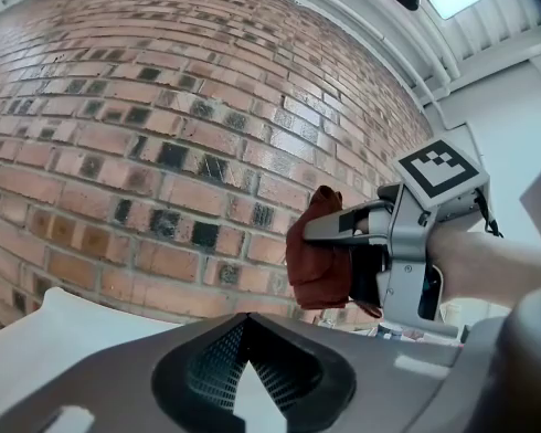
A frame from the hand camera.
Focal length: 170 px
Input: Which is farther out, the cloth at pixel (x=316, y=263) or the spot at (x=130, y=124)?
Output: spot at (x=130, y=124)
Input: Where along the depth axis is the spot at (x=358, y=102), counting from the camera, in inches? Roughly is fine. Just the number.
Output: 22
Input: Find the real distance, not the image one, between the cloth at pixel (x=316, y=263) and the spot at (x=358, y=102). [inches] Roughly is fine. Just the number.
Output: 27
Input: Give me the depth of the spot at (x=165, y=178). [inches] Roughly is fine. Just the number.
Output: 10
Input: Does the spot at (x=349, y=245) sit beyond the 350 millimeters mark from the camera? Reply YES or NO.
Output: NO.
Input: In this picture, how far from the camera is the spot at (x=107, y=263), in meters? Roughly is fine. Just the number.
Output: 0.19
